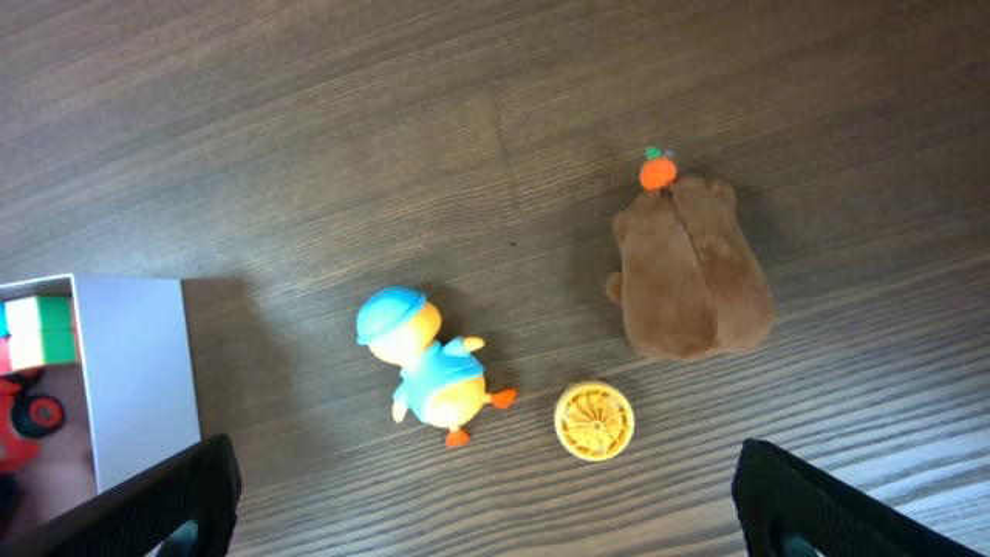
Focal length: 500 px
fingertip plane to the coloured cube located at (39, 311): 0.226 m.
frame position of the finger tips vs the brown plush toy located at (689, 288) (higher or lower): Lower.
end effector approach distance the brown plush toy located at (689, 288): 0.170 m.
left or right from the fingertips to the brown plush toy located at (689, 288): Right.
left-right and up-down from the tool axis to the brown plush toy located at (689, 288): Right by 0.105 m, then down by 0.045 m.
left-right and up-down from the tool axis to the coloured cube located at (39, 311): Left by 0.311 m, then down by 0.092 m.
